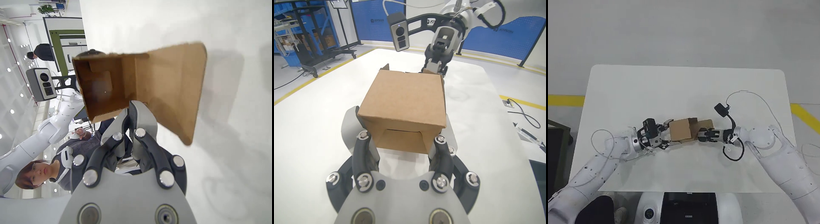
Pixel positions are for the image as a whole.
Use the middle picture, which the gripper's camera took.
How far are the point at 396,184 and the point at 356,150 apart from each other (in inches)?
1.46

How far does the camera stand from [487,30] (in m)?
1.998

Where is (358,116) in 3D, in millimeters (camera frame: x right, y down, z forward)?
(-41, 3, 93)

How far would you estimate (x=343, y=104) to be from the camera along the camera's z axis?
255 millimetres

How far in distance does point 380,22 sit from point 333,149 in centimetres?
347.1

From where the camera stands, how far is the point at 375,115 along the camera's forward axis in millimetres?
90

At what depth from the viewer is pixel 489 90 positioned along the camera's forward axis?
335 mm

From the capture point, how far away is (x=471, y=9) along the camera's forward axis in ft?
0.538

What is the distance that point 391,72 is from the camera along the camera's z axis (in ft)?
0.442

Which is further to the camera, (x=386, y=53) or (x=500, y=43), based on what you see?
(x=500, y=43)

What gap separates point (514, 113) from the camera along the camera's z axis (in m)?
1.090

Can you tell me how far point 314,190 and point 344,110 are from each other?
0.162 metres

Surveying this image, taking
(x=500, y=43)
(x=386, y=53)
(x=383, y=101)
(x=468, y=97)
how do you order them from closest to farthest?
1. (x=383, y=101)
2. (x=468, y=97)
3. (x=386, y=53)
4. (x=500, y=43)

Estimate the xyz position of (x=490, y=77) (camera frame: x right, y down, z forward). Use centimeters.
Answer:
(151.9, -62.9, 169.3)

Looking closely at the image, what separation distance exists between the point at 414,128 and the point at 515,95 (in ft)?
6.705

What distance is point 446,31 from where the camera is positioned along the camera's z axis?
0.176 meters

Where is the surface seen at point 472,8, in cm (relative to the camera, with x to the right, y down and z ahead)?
(11.9, -18.3, 15.8)

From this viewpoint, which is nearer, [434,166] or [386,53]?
[434,166]

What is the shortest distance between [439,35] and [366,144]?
0.718 feet

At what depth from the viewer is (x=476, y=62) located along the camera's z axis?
7.125 ft

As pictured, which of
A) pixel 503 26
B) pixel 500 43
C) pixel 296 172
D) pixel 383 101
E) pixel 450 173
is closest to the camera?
pixel 450 173

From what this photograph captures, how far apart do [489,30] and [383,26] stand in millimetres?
2511

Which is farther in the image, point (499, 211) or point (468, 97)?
point (468, 97)
